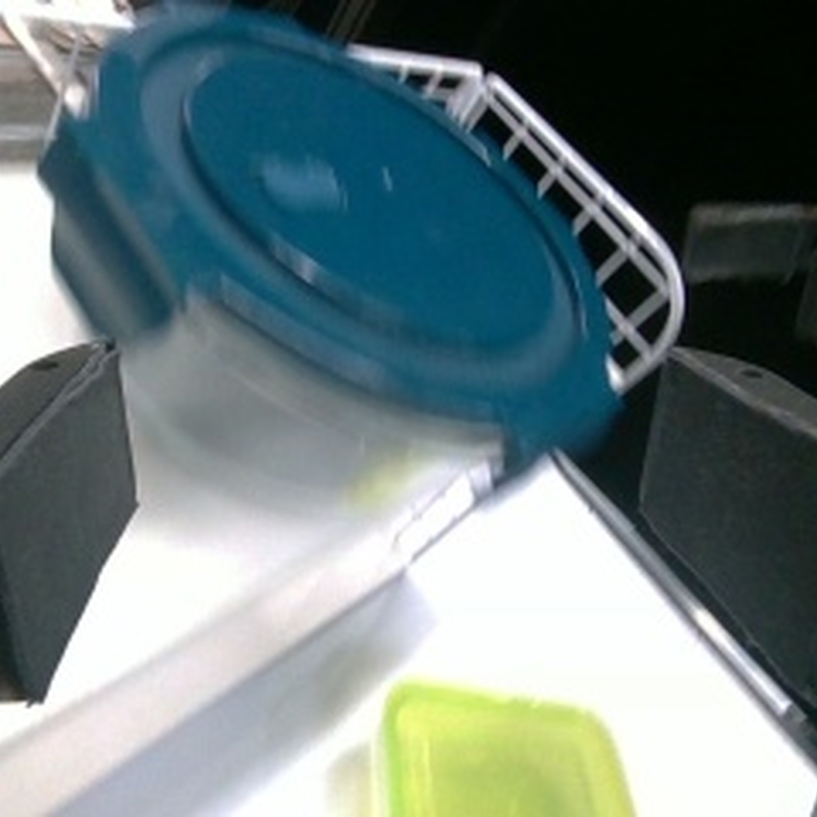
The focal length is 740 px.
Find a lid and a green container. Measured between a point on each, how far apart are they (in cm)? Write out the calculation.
Lid: pixel (331, 216), depth ≈ 17.2 cm
Green container: pixel (488, 754), depth ≈ 37.1 cm
Difference across the image ≈ 23.1 cm
Depth difference = 37.1 − 17.2 = 19.9 cm
Straight-line distance = √(difference across the image² + depth difference²) = √(23.1² + 19.9²) = 30.5 cm
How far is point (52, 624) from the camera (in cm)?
8.0
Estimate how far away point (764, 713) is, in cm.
56.2
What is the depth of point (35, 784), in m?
0.296
